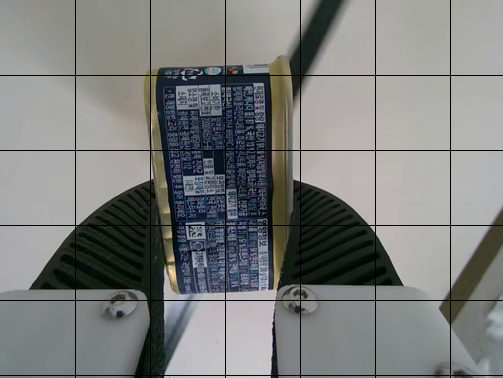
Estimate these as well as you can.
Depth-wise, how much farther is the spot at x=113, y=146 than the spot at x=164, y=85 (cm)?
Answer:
8.8 cm
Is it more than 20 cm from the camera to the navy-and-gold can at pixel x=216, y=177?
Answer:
nope
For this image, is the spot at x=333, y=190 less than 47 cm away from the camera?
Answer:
yep
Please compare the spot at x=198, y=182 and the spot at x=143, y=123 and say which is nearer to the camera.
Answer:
the spot at x=198, y=182
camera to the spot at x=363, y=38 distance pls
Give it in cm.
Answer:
21.9 cm
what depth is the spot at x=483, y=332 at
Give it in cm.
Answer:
46.7 cm
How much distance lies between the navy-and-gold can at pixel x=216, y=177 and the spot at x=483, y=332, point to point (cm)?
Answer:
56.4 cm
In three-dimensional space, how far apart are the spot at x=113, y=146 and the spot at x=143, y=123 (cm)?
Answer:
2.2 cm
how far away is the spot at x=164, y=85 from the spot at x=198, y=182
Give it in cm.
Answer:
3.2 cm
